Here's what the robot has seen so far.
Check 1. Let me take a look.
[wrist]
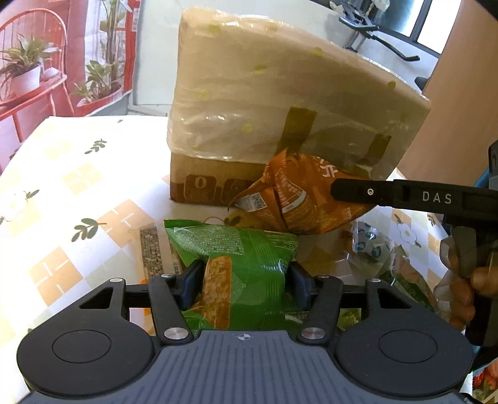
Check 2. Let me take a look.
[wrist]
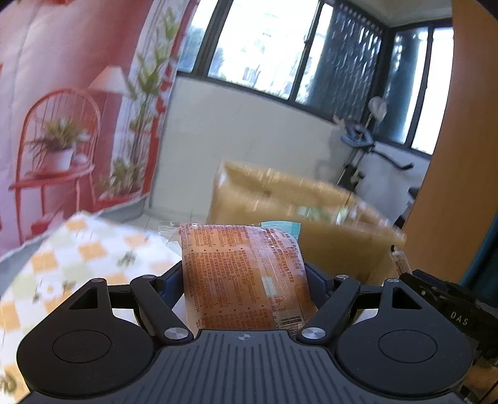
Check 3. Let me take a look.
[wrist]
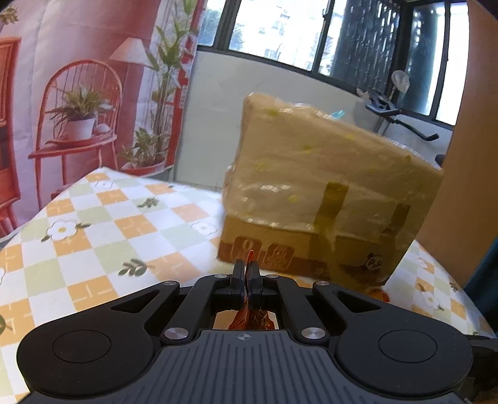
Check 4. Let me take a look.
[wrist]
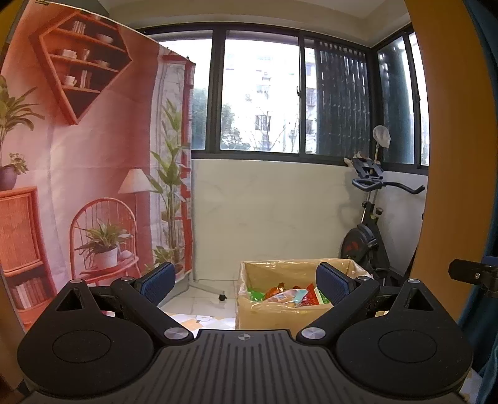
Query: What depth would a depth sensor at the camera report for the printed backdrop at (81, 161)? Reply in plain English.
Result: About 0.789 m from the camera.
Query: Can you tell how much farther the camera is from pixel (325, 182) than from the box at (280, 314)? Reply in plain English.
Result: Close to 1.463 m.
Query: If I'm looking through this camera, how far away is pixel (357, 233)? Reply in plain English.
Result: About 1.616 m from the camera.
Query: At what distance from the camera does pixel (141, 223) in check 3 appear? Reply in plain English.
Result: 0.349 m from the camera.
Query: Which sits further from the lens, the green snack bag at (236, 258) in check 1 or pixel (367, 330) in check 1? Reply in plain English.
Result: I'd go with the green snack bag at (236, 258) in check 1.
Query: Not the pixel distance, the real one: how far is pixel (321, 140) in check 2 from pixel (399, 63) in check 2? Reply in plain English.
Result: I'd say 1.195 m.
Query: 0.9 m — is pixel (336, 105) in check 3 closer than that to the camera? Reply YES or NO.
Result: NO.
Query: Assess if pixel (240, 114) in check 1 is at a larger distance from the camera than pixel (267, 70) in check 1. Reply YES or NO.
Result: YES.
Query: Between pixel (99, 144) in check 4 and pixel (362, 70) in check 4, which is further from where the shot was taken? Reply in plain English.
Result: pixel (362, 70) in check 4
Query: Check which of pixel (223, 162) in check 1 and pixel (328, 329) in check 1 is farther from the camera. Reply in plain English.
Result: Pixel (223, 162) in check 1 sits farther back.
